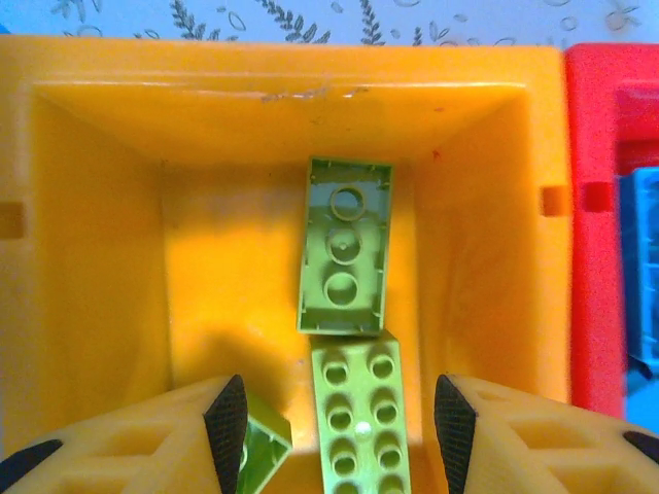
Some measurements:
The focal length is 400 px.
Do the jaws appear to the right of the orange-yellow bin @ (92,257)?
Yes
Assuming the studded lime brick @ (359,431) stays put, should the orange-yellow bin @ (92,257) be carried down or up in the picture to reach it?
down
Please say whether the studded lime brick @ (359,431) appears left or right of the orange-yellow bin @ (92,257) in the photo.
right
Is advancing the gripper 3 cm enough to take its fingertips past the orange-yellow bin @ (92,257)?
Yes
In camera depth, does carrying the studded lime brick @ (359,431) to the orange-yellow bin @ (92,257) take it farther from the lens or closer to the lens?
closer
